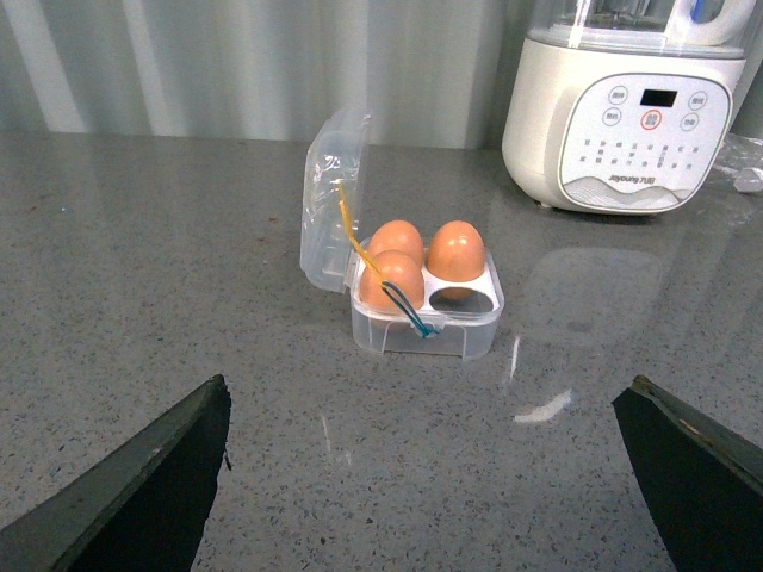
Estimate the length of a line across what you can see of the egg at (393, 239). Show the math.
Physical span ≈ 3.7 cm
Edges: (373, 235), (424, 246)
Apparent span = sqrt((424 - 373)^2 + (246 - 235)^2) = 52 px
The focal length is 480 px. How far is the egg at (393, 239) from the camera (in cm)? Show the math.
Distance from the camera = focal length * physical span / apparent span = 480 * 3.7 / 52 = 34.2 cm
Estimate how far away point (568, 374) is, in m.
0.303
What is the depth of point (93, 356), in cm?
29.7
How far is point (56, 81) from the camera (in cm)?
67.6
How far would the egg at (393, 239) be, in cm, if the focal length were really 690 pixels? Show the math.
Distance from the camera = focal length * physical span / apparent span = 690 * 3.7 / 52 = 49.1 cm
